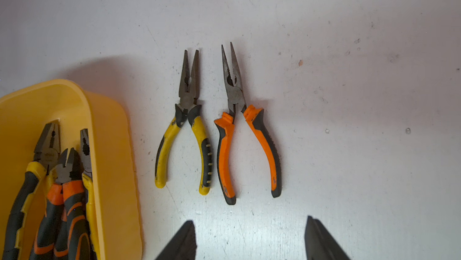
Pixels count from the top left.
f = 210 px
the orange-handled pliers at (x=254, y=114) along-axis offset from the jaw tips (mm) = 137
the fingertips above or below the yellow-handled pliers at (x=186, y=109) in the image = below
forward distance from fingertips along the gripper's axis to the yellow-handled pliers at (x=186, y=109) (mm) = 166
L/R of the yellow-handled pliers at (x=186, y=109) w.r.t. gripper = left
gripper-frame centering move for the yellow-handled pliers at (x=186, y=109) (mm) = 87 left, then 21 down
